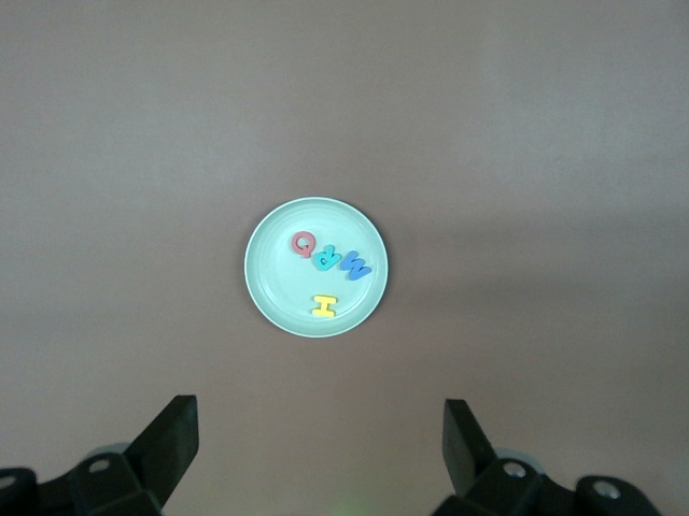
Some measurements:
How far to the left or right of where the gripper is pointing is the blue plate near (314, 247)?
38mm left
From the tips of the fingers, how far forward along the approach axis is the blue plate near (314, 247)?
440mm
With 900mm more along my pointing direction, would I still be short of the yellow H-shaped letter near (326, 300)?
no
